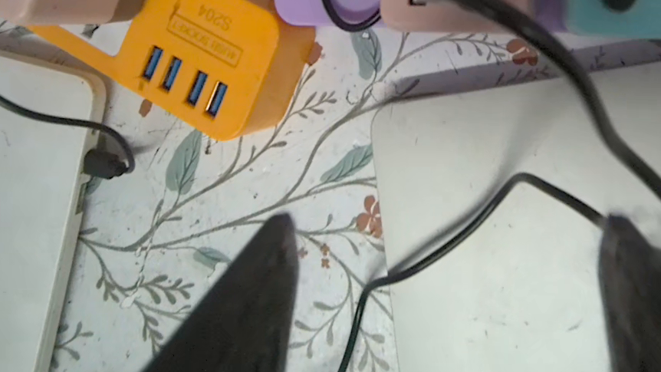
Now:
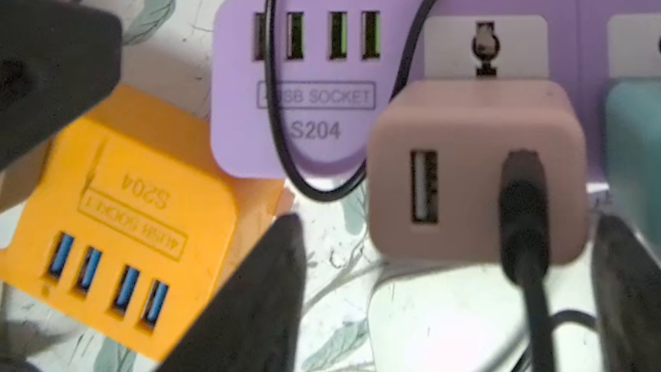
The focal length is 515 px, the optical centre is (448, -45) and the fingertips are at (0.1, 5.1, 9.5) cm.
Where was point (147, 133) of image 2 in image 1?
out of view
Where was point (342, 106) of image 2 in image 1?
out of view
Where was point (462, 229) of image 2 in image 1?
[443, 7]
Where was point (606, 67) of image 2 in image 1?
out of view
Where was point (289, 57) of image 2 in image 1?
out of view
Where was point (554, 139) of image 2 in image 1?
out of view
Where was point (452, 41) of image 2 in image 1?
out of view
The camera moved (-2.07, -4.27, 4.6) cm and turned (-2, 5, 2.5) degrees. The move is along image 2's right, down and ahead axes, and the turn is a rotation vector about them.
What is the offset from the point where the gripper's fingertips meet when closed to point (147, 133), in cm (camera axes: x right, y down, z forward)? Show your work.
Same point in image 1: out of view, so can't triangulate
Estimated depth ≈ 15.5 cm
Right of the camera ≈ -9.1 cm
Down from the camera ≈ 5.0 cm
From the fingertips = (right, down, depth) - fingertips = (-9.1, 5.0, 15.5) - (0.1, 5.1, 9.5) = (-9.2, -0.1, 6.0) cm
If I closed now, would that point be between the fingertips? no
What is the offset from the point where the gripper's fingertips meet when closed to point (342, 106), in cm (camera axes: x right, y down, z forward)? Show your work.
Same point in image 1: out of view, so can't triangulate
Estimated depth ≈ 14.3 cm
Right of the camera ≈ -2.9 cm
Down from the camera ≈ 3.9 cm
From the fingertips = (right, down, depth) - fingertips = (-2.9, 3.9, 14.3) - (0.1, 5.1, 9.5) = (-3.0, -1.2, 4.8) cm
If I closed now, would that point be between the fingertips? no
